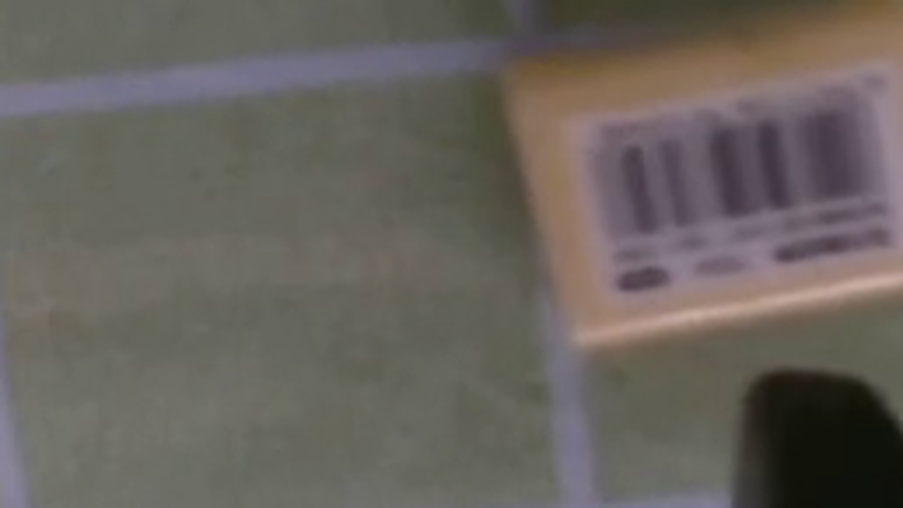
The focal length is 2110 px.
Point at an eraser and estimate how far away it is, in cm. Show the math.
Pixel: (764, 166)
Endpoints: (716, 28), (772, 317)
Apparent size = √((772 − 716)² + (317 − 28)²) = 294 px
True size ≈ 2.4 cm
Depth = focal length × true size / apparent size = 2110 × 2.4 / 294 = 17.2 cm
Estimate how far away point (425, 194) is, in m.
0.18
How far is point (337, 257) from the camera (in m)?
0.18
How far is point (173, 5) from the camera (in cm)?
17.9
